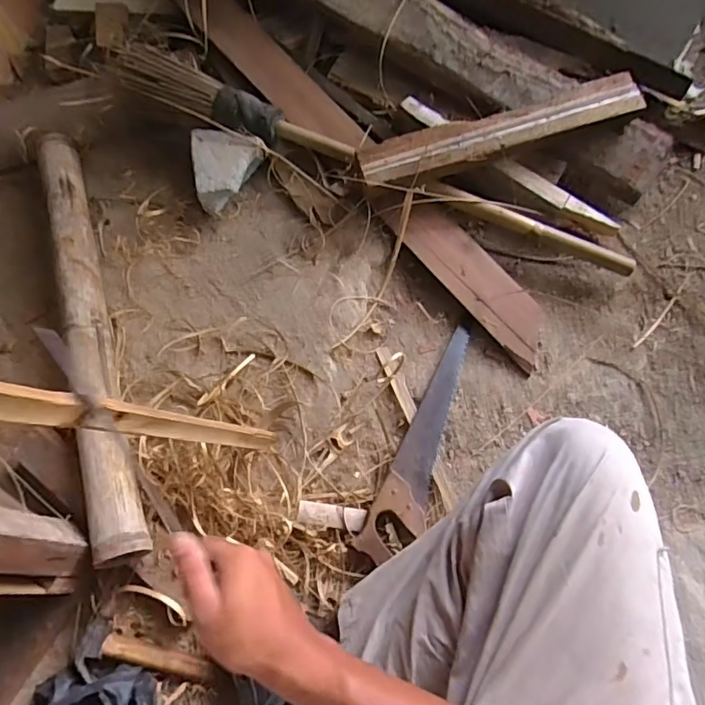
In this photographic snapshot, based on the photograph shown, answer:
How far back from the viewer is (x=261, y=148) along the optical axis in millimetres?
868

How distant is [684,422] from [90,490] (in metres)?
0.804

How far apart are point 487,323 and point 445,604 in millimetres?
427

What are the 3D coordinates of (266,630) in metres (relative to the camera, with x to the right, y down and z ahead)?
(-0.061, 0.199, 0.385)

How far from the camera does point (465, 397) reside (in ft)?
2.609

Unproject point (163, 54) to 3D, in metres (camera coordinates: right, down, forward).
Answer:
(-0.310, -0.490, 0.888)

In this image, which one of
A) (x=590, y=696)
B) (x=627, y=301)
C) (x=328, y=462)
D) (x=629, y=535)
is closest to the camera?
(x=590, y=696)

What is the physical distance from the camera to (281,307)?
826mm

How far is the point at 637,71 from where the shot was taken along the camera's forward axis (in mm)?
901

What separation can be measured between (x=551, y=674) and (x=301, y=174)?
2.440 ft

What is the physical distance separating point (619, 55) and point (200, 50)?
711mm

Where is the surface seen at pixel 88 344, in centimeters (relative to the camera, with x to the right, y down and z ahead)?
(-36.0, -1.0, 73.6)

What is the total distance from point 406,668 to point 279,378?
407 millimetres

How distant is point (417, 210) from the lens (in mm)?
885

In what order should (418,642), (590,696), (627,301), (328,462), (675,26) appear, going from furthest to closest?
(675,26) → (627,301) → (328,462) → (418,642) → (590,696)

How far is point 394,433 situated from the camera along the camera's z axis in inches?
30.65

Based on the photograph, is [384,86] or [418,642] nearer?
[418,642]

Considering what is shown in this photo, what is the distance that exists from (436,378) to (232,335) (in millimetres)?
313

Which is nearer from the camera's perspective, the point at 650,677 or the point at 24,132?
the point at 650,677

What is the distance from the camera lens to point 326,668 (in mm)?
370

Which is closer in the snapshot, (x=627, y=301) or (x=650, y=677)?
(x=650, y=677)

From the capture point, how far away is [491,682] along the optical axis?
0.433 metres

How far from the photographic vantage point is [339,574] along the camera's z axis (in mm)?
710
